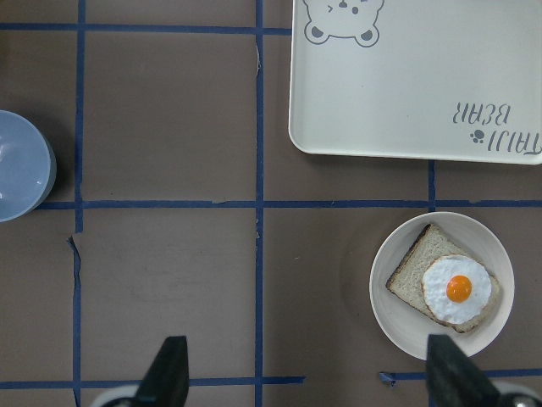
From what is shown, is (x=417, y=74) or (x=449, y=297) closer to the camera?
(x=449, y=297)

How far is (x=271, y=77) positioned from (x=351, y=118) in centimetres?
12.4

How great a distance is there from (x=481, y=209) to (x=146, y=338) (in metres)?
0.491

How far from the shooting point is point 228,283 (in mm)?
529

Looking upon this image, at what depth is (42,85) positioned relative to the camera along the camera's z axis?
20.53 inches

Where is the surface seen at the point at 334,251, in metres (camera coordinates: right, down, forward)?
(0.083, 0.063, 0.537)

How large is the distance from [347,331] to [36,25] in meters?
0.587

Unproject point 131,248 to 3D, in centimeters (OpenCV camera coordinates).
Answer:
(-18.8, 5.7, 52.3)

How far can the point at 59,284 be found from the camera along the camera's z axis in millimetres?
516

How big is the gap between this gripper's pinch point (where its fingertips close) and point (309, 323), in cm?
38.8

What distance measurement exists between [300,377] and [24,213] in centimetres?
41.1

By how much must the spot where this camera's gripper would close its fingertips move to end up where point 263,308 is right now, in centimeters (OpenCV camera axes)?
(-2.5, 8.2, 37.0)

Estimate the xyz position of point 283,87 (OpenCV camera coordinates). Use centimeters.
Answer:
(1.4, -16.1, 54.0)

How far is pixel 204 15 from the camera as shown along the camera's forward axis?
536 millimetres

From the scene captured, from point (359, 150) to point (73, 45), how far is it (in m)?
0.411

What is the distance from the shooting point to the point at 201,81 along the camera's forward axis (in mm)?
534

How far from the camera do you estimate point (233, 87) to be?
0.536 meters

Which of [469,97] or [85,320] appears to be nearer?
[85,320]

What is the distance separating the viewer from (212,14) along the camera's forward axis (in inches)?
21.13

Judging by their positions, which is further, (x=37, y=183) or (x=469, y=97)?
(x=469, y=97)

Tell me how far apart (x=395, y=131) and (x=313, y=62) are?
14.9cm

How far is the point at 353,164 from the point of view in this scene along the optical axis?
54.2 centimetres

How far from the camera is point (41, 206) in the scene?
518 mm

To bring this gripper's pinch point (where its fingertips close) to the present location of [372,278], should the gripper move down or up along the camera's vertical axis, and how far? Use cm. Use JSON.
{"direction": "down", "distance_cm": 3.8}

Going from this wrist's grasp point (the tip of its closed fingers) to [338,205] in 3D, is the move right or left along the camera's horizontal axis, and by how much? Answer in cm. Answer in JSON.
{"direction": "right", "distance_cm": 7.7}
